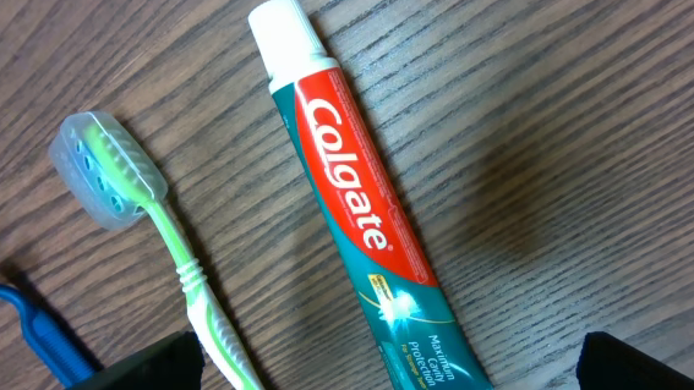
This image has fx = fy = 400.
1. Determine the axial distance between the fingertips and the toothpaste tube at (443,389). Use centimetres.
2.5 centimetres.
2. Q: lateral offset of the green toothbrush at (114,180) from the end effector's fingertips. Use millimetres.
Left 89 millimetres.
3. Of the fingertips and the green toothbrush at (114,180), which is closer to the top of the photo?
The green toothbrush at (114,180).
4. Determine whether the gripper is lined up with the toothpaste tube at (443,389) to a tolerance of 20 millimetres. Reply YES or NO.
NO.
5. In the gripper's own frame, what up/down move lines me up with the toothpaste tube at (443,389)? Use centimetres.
Down 4.0 centimetres.
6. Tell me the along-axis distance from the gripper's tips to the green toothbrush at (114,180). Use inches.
1.9 inches.
